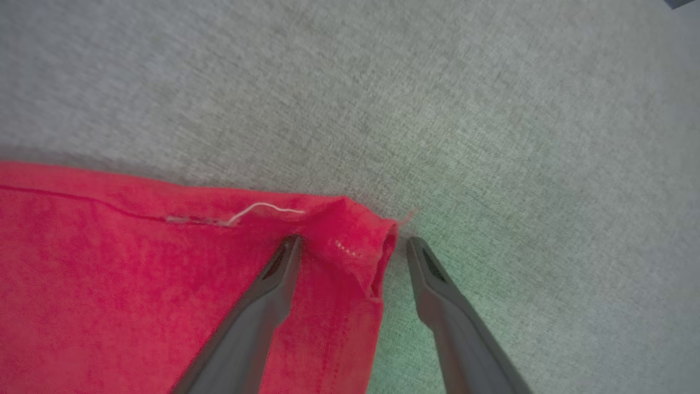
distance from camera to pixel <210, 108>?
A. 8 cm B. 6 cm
A
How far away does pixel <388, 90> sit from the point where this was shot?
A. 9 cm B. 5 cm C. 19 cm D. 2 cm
A
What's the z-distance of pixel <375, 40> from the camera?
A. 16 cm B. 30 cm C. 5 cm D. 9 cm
D
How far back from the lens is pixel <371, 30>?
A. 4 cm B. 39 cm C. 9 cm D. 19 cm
C
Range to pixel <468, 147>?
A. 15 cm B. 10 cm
B
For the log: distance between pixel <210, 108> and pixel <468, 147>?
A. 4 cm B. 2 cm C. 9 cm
C
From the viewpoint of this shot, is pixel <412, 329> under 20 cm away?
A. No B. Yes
B
